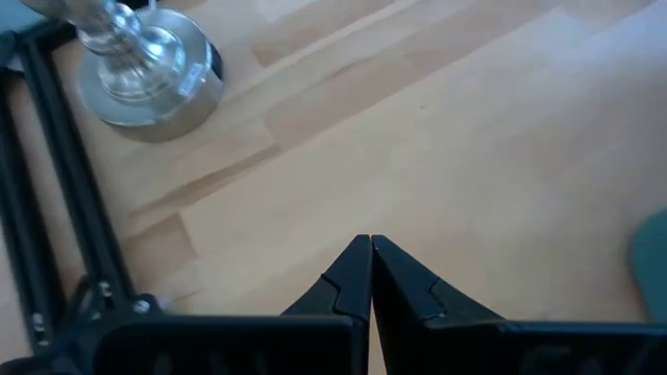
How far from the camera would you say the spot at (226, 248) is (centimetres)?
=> approx. 29.4 centimetres
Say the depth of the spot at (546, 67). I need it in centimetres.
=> approx. 33.7 centimetres
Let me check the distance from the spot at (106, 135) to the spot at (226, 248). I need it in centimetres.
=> approx. 16.9 centimetres
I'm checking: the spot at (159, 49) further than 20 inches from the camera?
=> no
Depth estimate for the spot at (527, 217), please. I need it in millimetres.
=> approx. 294 millimetres
